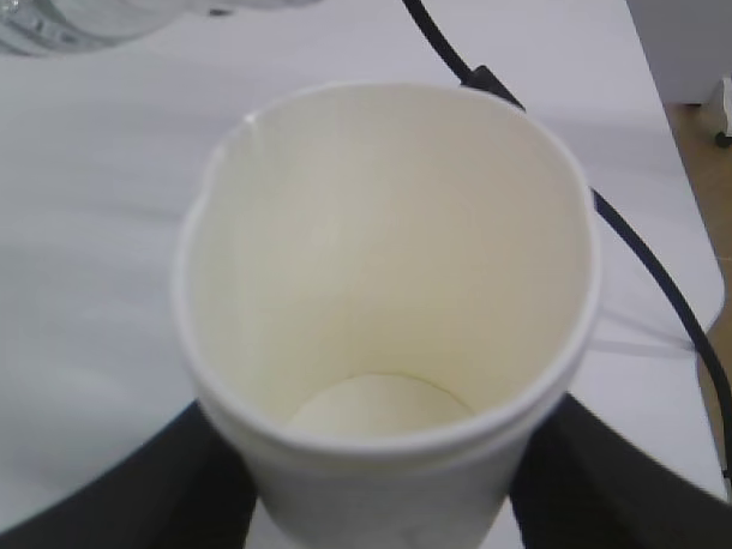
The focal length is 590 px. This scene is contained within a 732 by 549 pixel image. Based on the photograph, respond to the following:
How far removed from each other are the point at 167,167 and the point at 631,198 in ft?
0.841

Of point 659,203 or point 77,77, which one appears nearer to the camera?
point 659,203

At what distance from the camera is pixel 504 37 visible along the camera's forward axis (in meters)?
0.454

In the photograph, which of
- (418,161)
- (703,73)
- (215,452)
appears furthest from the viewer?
(703,73)

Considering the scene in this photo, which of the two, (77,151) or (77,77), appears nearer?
(77,151)

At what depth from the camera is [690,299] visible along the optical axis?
272mm

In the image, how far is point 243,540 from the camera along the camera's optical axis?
0.106 metres

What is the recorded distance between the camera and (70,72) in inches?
15.73

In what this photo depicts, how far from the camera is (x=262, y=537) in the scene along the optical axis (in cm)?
19.2

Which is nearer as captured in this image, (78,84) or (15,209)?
(15,209)

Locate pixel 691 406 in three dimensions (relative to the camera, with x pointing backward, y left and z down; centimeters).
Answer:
(-23.2, -12.6, 5.1)

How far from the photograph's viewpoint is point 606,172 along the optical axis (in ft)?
1.109

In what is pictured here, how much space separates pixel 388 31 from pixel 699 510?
445mm

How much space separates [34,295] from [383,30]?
323 millimetres

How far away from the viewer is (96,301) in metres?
0.261

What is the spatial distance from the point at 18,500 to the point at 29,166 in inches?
7.78

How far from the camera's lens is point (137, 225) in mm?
295

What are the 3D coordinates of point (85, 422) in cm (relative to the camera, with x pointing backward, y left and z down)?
(-22.0, 10.2, 5.4)

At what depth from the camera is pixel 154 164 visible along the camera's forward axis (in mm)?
331

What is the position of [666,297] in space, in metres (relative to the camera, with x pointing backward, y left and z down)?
(-0.271, -0.138, 0.011)

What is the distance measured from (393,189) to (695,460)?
17.1 cm

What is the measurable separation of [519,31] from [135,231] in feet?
1.103

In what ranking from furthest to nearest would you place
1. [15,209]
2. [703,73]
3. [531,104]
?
[703,73], [531,104], [15,209]
